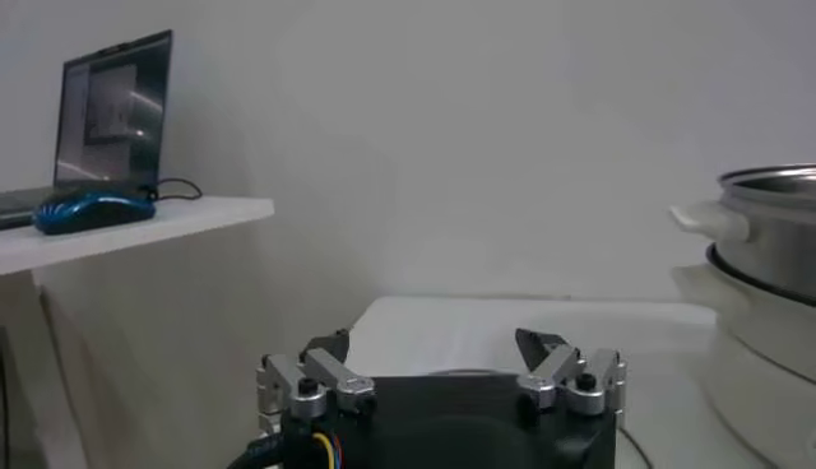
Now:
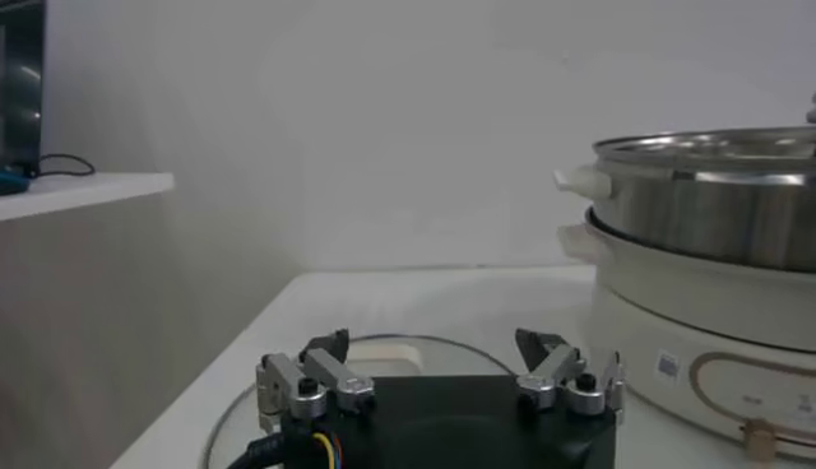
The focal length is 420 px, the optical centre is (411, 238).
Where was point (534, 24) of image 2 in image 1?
[637, 44]
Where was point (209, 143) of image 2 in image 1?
[301, 166]
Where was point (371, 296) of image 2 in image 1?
[454, 324]
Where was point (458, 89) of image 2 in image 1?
[550, 113]
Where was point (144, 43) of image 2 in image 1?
[248, 75]
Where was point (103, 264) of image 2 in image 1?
[201, 277]
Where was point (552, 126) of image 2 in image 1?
[654, 151]
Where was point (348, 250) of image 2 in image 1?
[430, 274]
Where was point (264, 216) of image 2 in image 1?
[349, 237]
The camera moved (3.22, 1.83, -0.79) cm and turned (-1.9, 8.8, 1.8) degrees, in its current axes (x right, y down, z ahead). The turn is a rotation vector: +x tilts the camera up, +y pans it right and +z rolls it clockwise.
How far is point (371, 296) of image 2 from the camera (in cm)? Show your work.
Same point in image 1: (454, 324)
Lens distortion: small
Without the rotation = (454, 324) rotated by (1.9, -8.8, -1.8) degrees = (392, 309)
Shift in x = 392 − 371 = 21 px
Pixels from centre = 392 − 411 = -19 px
Depth = (focal length × move right − pixels from centre × move ahead) / shift = (420 × 3.22 − (-19) × (-0.79)) / 21 = (1352.4 − 15.01) / 21 = 1337.39 / 21 = 63.7 cm
